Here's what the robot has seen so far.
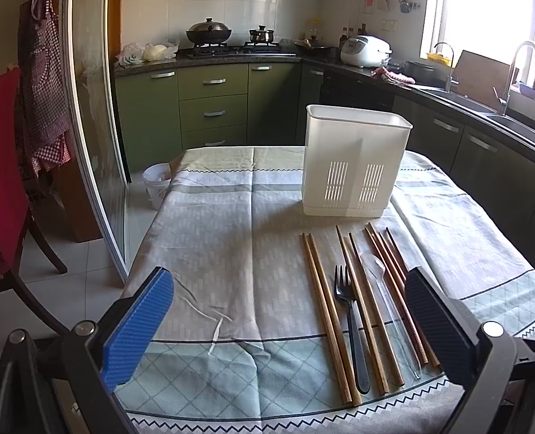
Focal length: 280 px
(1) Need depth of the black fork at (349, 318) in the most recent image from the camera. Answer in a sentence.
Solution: The black fork at (349, 318) in the most recent image appears at a camera distance of 282 mm.
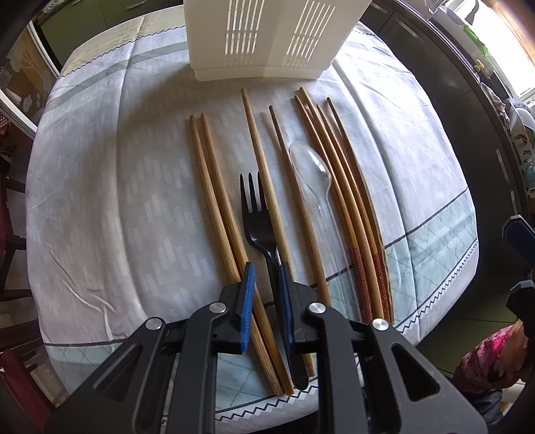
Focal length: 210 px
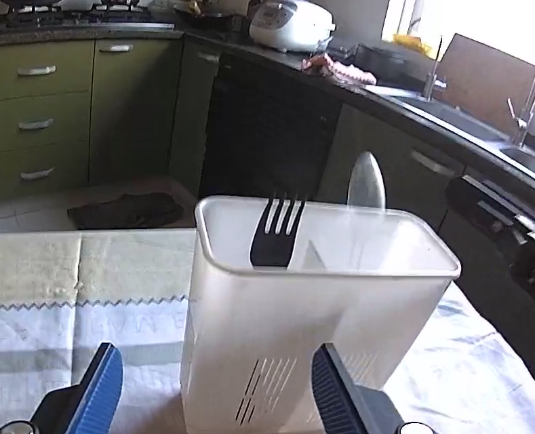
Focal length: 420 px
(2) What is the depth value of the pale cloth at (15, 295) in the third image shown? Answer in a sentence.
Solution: Measured from the camera, the pale cloth at (15, 295) in the third image shown is 325 mm away.
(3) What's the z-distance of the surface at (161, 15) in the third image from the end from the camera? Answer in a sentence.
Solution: Measured from the camera, the surface at (161, 15) in the third image from the end is 1604 mm away.
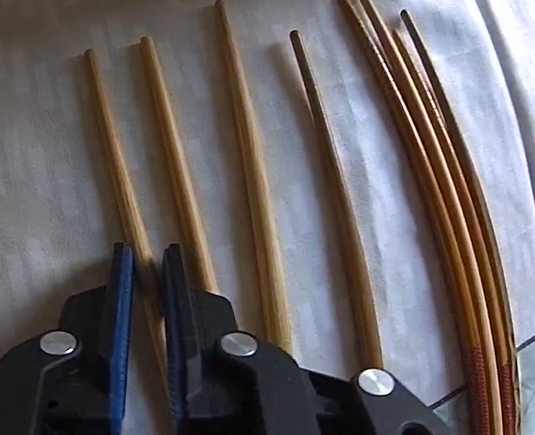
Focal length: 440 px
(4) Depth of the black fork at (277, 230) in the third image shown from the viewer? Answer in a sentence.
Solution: From the lens, the black fork at (277, 230) in the third image shown is about 242 mm away.
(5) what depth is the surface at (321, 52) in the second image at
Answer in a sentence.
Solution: The estimated depth of the surface at (321, 52) in the second image from the camera is 138 mm.
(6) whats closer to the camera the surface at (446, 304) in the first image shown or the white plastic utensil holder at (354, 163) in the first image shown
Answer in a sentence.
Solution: For the surface at (446, 304) in the first image shown versus the white plastic utensil holder at (354, 163) in the first image shown, closer to the camera is the surface at (446, 304) in the first image shown.
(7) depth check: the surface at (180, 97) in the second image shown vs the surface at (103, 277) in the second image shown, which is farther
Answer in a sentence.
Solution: Out of the surface at (180, 97) in the second image shown and the surface at (103, 277) in the second image shown, the one further from the camera is the surface at (180, 97) in the second image shown.
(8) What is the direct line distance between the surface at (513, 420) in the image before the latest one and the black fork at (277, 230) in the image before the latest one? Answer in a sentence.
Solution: A string stretched from the surface at (513, 420) in the image before the latest one to the black fork at (277, 230) in the image before the latest one would measure 317 mm.
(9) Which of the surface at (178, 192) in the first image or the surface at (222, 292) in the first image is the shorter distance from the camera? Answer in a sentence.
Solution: Weighing the surface at (178, 192) in the first image against the surface at (222, 292) in the first image for camera distance, the nearer is the surface at (222, 292) in the first image.
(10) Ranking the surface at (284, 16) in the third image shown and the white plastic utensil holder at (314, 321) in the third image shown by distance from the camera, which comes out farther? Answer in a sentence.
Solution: Checking the surface at (284, 16) in the third image shown against the white plastic utensil holder at (314, 321) in the third image shown, the farther from the camera turns out to be the surface at (284, 16) in the third image shown.
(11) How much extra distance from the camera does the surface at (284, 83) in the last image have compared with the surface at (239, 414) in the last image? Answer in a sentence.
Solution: The camera's distance to the surface at (284, 83) in the last image is greater than its distance to the surface at (239, 414) in the last image by 76 mm.
